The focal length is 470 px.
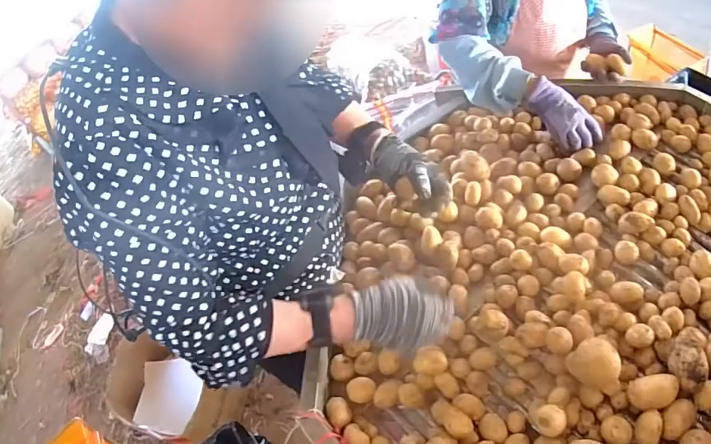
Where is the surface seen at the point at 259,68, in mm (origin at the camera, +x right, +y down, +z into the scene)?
(-101, -166, 468)

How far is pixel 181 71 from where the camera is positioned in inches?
16.63

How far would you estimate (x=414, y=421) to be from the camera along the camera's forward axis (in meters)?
0.612

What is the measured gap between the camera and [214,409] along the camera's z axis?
53.38 inches

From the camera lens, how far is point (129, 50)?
410mm

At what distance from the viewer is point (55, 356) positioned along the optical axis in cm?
209.4

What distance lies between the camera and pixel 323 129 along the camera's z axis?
552 millimetres

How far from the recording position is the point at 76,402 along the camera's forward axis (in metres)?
1.792

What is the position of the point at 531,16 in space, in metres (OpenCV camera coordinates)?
(0.329, -0.427, 0.814)

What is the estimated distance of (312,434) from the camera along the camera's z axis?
583mm

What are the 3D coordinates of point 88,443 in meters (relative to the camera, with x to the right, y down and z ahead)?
(-0.681, 0.500, 0.920)

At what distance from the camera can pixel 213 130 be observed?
0.454 metres
